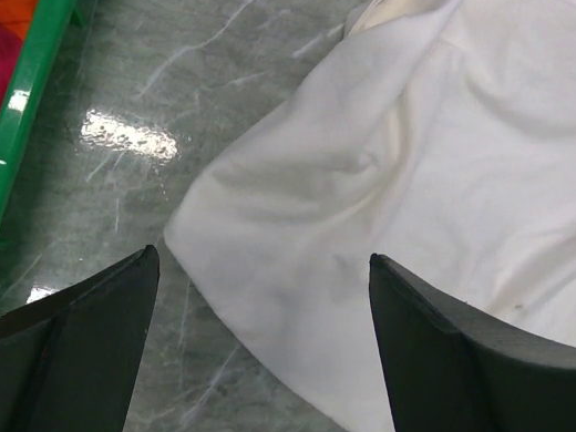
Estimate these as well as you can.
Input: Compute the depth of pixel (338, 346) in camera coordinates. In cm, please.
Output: Roughly 29.0 cm.
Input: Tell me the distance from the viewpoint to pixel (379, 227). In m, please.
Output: Roughly 0.288 m.
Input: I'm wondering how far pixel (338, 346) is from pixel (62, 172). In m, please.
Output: Roughly 0.202 m.
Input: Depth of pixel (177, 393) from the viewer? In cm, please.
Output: Roughly 26.7 cm.
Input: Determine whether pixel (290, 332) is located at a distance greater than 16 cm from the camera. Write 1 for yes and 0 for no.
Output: 1
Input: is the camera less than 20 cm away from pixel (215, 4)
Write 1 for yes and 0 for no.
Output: 0
